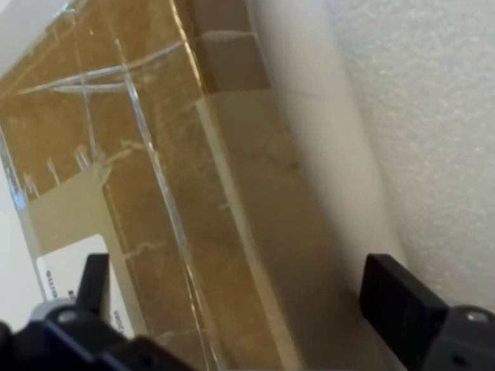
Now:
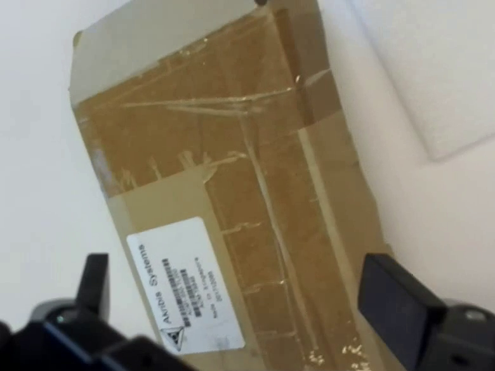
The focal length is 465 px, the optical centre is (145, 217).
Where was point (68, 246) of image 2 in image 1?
[5, 232]
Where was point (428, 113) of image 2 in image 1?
[446, 240]
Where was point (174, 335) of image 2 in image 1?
out of view
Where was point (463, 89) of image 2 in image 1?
out of view
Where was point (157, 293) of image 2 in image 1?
hidden
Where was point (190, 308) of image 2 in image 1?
hidden
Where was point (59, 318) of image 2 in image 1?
on the gripper
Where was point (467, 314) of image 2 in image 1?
on the gripper
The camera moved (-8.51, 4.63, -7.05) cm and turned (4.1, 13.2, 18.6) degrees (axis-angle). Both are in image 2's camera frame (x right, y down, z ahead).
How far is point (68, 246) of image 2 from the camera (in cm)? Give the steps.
Match in image 1: (5, 232)
Lens distortion: small
Corrected for the turn = (5, 232) rotated by (-4.1, -13.2, -18.6) degrees = (-103, 336)
Shift in x = -103 − 68 = -171 px
Pixels from centre = -103 − 145 = -248 px
Depth = (focal length × move right − pixels from centre × move ahead) ÷ shift = (465 × (-8.51) − (-248) × (-7.05)) ÷ (-171) = (-3957.15 − 1748.4) ÷ (-171) = -5705.55 ÷ (-171) = 33.4 cm
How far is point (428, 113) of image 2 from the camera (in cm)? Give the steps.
Match in image 1: (446, 240)
Lens distortion: small
Corrected for the turn = (446, 240) rotated by (-4.1, -13.2, -18.6) degrees = (311, 198)
Shift in x = 311 − 428 = -117 px
Pixels from centre = 311 − 145 = 166 px
Depth = (focal length × move right − pixels from centre × move ahead) ÷ shift = (465 × (-8.51) − 166 × (-7.05)) ÷ (-117) = (-3957.15 − (-1170.3)) ÷ (-117) = -2786.85 ÷ (-117) = 23.8 cm
